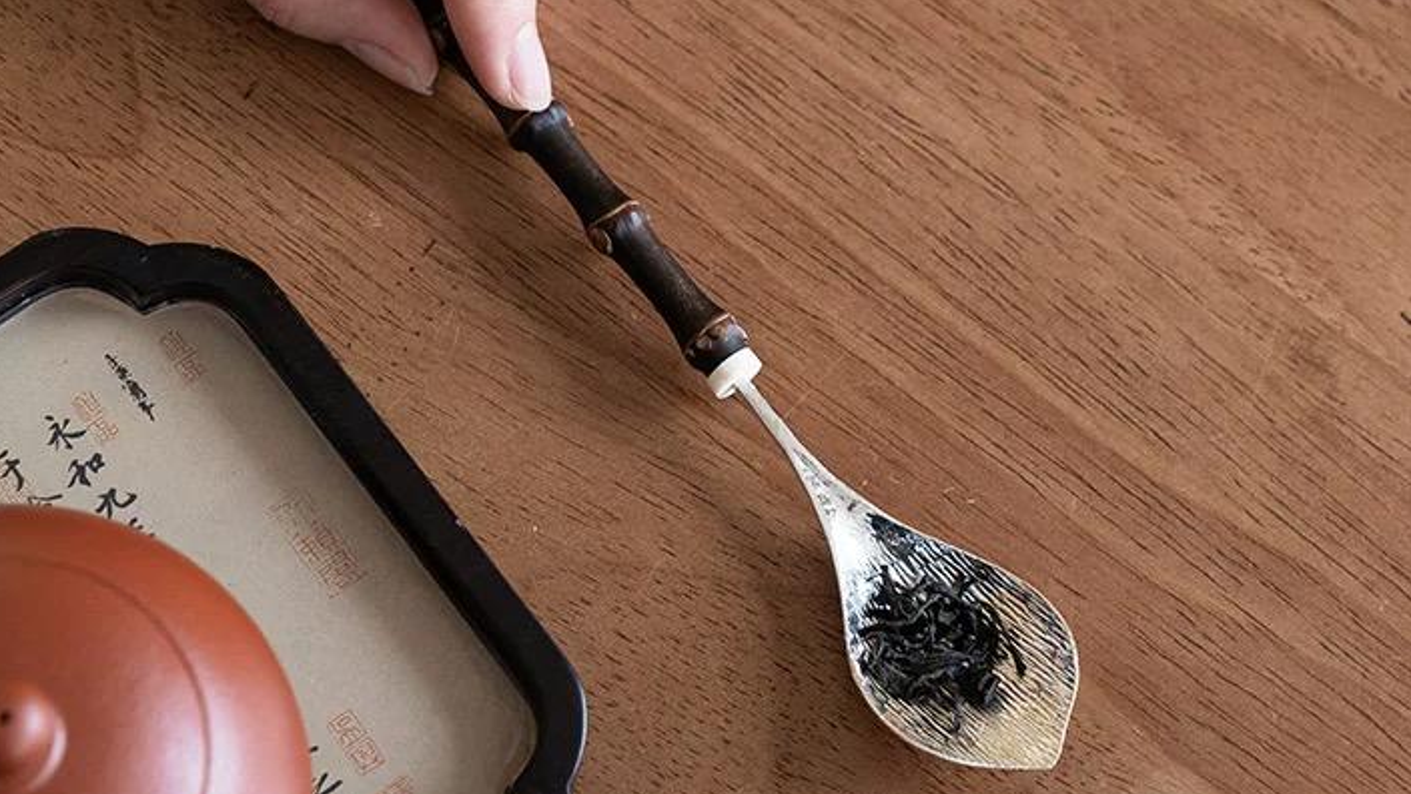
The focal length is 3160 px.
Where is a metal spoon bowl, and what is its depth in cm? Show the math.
Position in the image: (908, 568)
Edges: (736, 385), (1059, 756)
Size in the image = √((1059 − 736)² + (756 − 385)²) = 492 px
Physical size ≈ 7.2 cm
Distance from the camera = focal length × physical size ÷ size in the image = 3160 × 7.2 ÷ 492 = 46.2 cm
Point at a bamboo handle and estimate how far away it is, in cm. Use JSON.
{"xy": [530, 135], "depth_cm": 48.3}
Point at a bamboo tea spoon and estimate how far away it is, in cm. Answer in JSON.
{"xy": [886, 570], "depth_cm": 46.3}
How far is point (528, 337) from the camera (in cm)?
47.8
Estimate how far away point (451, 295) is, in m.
0.480
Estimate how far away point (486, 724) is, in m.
0.447
